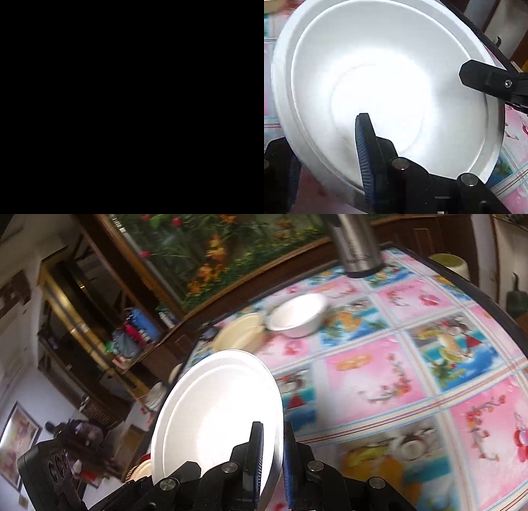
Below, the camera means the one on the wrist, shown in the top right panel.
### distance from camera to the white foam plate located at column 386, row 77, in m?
Seen from the camera, the white foam plate located at column 386, row 77 lies at a depth of 0.175m.

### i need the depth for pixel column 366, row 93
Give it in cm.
Pixel column 366, row 93 sits 16.5cm from the camera.

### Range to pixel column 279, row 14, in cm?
The range from the camera to pixel column 279, row 14 is 34.2cm.

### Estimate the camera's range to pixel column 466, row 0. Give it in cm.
From where the picture was taken, pixel column 466, row 0 is about 167.2cm away.

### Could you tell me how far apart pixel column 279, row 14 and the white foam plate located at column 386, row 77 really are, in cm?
The actual distance between pixel column 279, row 14 and the white foam plate located at column 386, row 77 is close to 29.0cm.

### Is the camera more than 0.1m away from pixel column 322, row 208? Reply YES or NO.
YES

